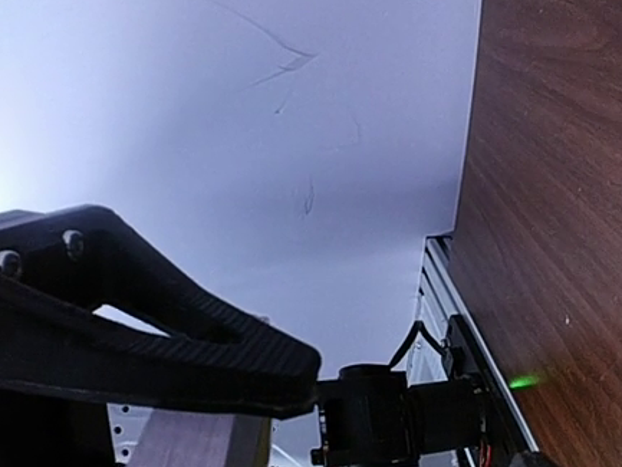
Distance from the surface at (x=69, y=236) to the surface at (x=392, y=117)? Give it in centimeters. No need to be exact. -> 40 centimeters
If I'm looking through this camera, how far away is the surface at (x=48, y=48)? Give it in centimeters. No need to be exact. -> 42 centimeters
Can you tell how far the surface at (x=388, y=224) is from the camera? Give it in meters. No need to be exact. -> 0.54 meters
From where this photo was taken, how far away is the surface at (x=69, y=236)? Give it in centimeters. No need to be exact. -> 10 centimeters
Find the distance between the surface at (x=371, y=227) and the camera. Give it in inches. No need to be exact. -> 21 inches
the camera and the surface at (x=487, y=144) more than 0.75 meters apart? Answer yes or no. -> no
